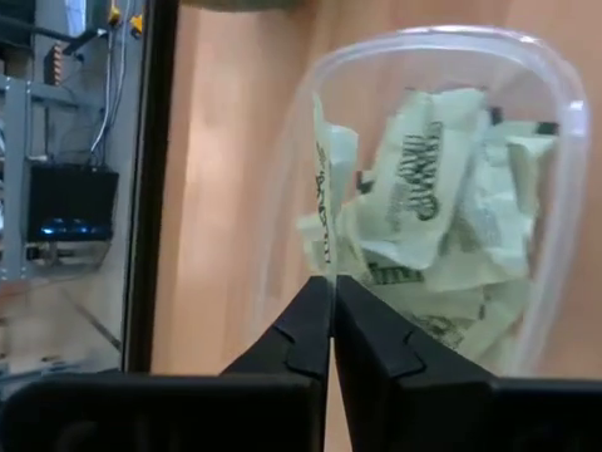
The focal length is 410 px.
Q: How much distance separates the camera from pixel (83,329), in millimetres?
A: 2915 millimetres, roughly.
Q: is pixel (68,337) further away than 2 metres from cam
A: yes
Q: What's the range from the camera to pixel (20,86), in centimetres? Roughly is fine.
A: It's roughly 240 centimetres from the lens.
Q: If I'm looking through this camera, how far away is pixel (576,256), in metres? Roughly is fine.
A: Its depth is about 0.13 metres.
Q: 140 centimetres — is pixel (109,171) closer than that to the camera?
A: no
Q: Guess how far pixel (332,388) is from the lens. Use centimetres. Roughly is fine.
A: 19 centimetres, roughly.
